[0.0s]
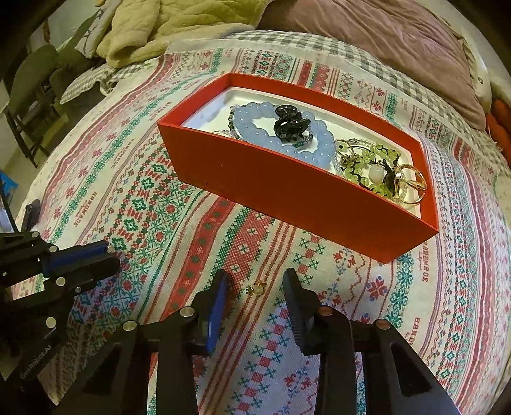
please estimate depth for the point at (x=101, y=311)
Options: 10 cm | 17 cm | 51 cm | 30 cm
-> 10 cm
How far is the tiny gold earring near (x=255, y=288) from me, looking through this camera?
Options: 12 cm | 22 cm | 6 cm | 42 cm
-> 12 cm
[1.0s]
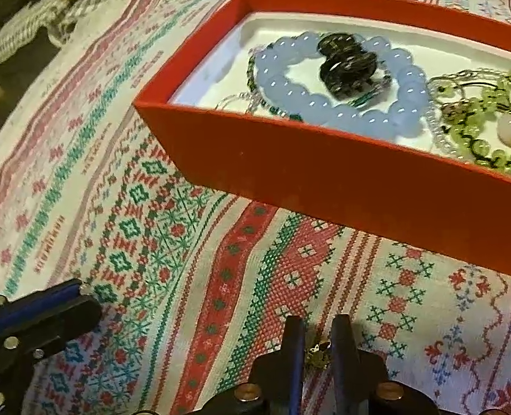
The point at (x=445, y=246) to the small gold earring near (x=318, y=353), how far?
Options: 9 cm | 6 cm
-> 6 cm
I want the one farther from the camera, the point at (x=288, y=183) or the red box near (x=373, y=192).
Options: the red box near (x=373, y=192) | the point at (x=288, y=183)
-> the point at (x=288, y=183)
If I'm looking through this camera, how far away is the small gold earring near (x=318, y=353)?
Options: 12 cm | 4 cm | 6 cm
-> 12 cm
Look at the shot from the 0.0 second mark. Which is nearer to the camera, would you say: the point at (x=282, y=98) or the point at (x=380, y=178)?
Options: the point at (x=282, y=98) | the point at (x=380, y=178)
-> the point at (x=380, y=178)
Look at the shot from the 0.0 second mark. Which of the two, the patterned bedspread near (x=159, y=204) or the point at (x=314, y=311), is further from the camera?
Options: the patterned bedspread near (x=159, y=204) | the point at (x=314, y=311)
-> the patterned bedspread near (x=159, y=204)
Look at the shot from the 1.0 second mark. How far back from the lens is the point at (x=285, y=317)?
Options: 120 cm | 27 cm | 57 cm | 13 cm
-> 13 cm
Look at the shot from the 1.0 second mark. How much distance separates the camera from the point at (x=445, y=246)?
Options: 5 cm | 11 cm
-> 11 cm
